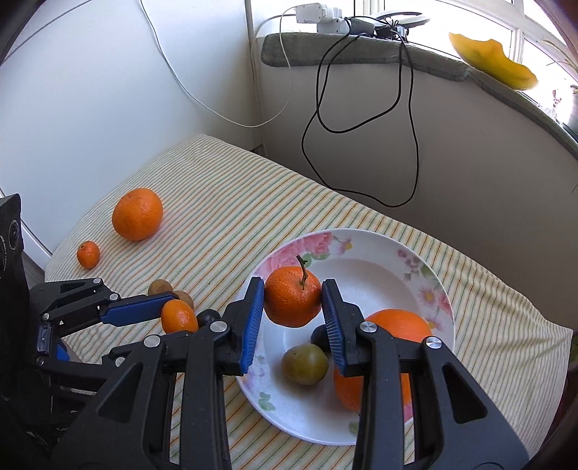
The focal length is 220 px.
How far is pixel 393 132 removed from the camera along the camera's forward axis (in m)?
0.34

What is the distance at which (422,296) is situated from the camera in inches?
6.20

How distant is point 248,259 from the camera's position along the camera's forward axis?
22.0 cm

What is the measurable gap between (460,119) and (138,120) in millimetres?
558

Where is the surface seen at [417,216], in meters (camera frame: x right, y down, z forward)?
(0.268, -0.025, 0.416)

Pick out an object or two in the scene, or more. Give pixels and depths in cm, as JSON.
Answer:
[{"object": "stemmed tangerine", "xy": [292, 300], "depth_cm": 11.0}, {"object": "green plum", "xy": [305, 364], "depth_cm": 12.4}, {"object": "plate", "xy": [379, 274], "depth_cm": 18.2}]

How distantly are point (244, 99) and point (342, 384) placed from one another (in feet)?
1.88

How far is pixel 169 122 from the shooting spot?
14.41 inches

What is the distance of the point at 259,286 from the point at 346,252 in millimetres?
107

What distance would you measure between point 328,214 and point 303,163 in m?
0.33

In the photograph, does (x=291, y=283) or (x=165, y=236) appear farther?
(x=165, y=236)

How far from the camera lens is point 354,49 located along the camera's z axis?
27.2 centimetres

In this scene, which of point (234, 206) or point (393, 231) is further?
point (234, 206)

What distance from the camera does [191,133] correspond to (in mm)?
420

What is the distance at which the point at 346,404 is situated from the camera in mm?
101

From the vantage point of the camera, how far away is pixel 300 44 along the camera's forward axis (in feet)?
1.07

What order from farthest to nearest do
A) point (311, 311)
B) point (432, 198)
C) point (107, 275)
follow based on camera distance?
point (432, 198), point (107, 275), point (311, 311)

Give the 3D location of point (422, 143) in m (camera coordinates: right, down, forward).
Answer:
(0.229, -0.148, 0.316)
